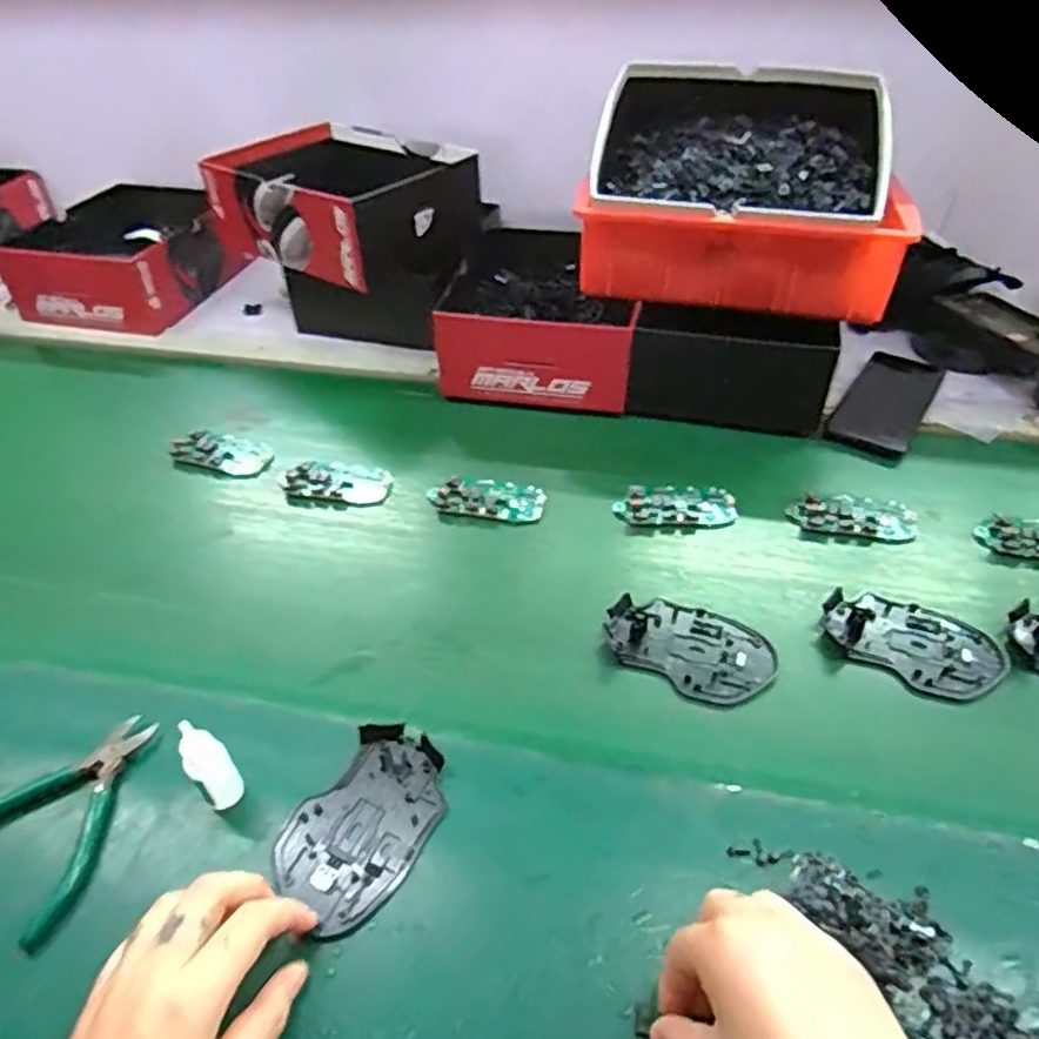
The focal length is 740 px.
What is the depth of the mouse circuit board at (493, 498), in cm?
63.4
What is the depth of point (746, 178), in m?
0.621
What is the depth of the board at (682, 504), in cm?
62.3
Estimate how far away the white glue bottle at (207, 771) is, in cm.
41.6
